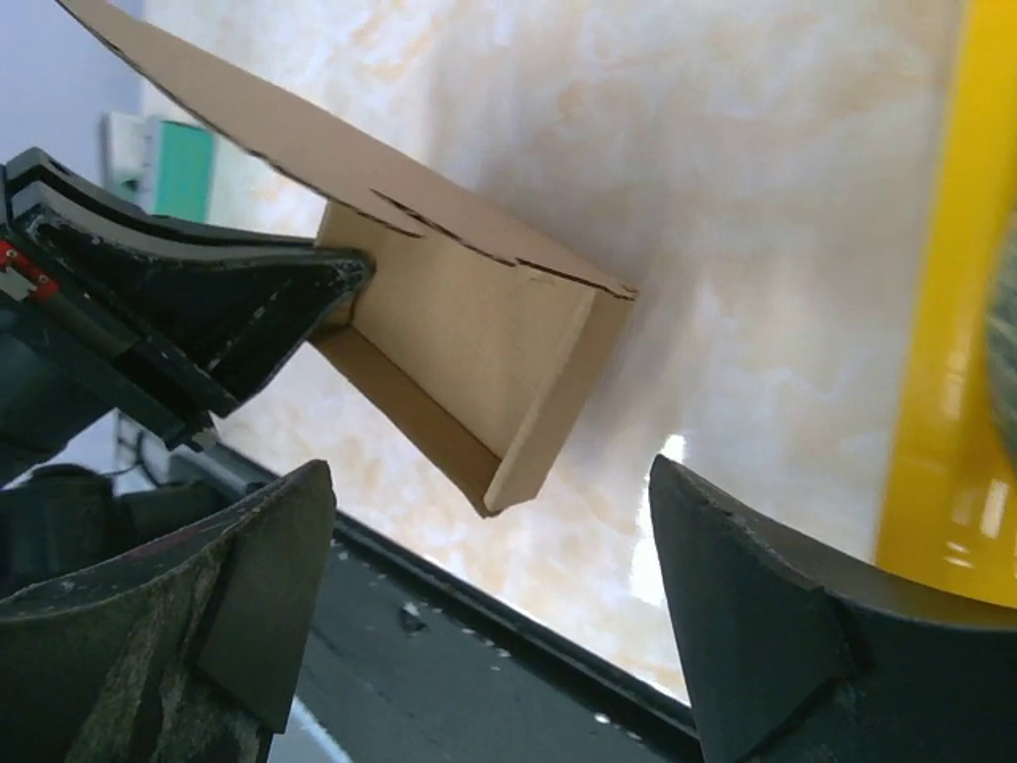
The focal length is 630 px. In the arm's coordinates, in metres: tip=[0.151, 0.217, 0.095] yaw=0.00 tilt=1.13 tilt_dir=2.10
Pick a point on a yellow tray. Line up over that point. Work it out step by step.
Yellow tray: at (947, 531)
Spot straight below the gripper: (681, 452)
Error right in the picture ≈ 0.075 m
Error up in the picture ≈ -0.015 m
Picture right, in the arm's axes = (cos(yaw), sin(yaw)) = (cos(0.00), sin(0.00)) = (1.000, 0.000)
Picture up, in the arm's axes = (-sin(yaw), cos(yaw)) = (0.000, 1.000)
Move = error right * picture right + error up * picture up = 0.075 * (1.000, 0.000) + (-0.015) * (0.000, 1.000) = (0.075, -0.015) m
New position = tip + move = (0.151, 0.217) + (0.075, -0.015) = (0.226, 0.202) m
Distance to move = sqrt(0.075^2 + (-0.015)^2) = 0.076 m
Lined up to begin with (within 0.02 m)? 0.076 >= 0.02, so no
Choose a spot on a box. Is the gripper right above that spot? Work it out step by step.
Box: at (482, 333)
Spot straight below the gripper: (681, 452)
Error right in the picture ≈ -0.066 m
Error up in the picture ≈ 0.043 m
Picture right, in the arm's axes = (cos(yaw), sin(yaw)) = (cos(0.00), sin(0.00)) = (1.000, 0.000)
Picture up, in the arm's axes = (-sin(yaw), cos(yaw)) = (0.000, 1.000)
Move = error right * picture right + error up * picture up = -0.066 * (1.000, 0.000) + 0.043 * (0.000, 1.000) = (-0.066, 0.043) m
New position = tip + move = (0.151, 0.217) + (-0.066, 0.043) = (0.085, 0.260) m
Distance to move = sqrt((-0.066)^2 + 0.043^2) = 0.079 m
Lined up (within 0.02 m)? 0.079 >= 0.02, so no
